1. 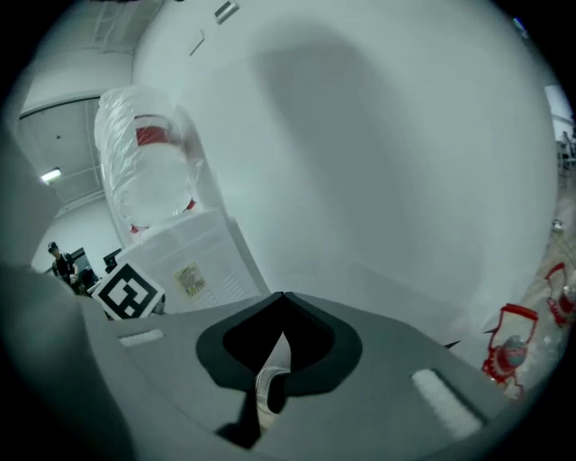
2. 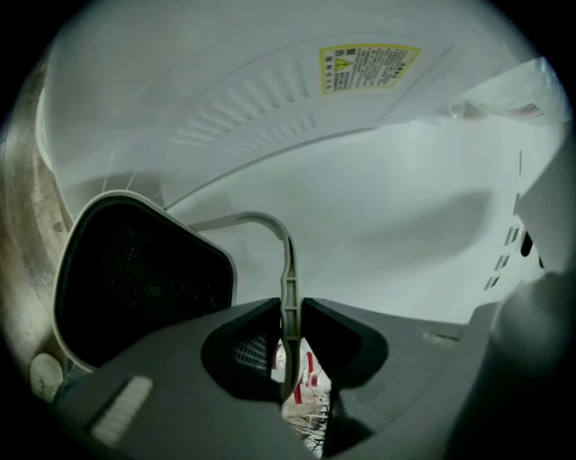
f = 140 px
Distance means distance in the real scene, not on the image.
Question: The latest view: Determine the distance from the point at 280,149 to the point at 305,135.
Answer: 2.7 in

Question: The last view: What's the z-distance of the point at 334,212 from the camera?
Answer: 11.4 in

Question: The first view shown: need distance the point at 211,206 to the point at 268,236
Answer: 8.0 in

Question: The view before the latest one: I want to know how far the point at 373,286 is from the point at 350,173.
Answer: 10.1 in

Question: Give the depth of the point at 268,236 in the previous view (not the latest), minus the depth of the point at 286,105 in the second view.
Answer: 9.9 in

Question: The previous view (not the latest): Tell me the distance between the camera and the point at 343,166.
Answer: 8.2 in

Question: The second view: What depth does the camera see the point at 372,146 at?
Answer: 8.6 in

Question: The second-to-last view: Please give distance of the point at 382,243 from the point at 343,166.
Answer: 6.4 in

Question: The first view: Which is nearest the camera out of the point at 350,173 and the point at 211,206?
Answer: the point at 350,173

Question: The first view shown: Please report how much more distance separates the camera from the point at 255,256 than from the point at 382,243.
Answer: 6.9 in

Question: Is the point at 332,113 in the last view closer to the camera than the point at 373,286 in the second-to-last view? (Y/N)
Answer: Y

